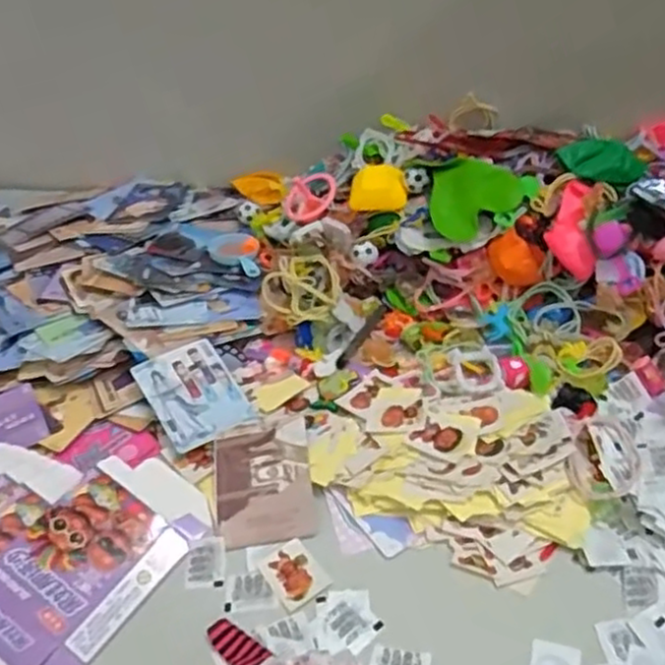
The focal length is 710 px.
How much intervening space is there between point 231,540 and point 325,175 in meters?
0.328

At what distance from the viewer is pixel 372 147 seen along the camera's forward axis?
24.54 inches

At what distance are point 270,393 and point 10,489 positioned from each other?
181 millimetres

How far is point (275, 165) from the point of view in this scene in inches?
28.76

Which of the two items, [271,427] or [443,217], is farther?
[443,217]

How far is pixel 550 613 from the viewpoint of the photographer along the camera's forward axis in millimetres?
385

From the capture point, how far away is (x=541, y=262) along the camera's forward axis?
0.521 meters

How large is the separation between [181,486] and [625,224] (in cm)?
35.2

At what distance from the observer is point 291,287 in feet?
1.882

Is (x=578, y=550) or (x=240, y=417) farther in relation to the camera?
(x=240, y=417)

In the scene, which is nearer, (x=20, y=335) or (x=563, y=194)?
(x=563, y=194)

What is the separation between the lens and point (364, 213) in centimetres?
58.8

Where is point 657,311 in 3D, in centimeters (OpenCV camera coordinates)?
(22.4, -1.5, 49.3)

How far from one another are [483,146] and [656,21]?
0.208 metres

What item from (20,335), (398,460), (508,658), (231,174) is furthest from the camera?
(231,174)

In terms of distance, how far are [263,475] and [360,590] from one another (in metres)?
0.100

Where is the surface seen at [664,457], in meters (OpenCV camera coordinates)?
(0.196, 0.074, 0.422)

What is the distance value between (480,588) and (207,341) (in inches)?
10.57

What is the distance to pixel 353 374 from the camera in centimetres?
51.7

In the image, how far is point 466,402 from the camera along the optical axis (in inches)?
18.73

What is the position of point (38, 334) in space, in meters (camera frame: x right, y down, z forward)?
(-0.234, 0.002, 0.570)

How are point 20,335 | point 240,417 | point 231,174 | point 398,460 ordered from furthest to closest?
point 231,174 → point 20,335 → point 240,417 → point 398,460

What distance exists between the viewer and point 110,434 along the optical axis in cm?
51.9
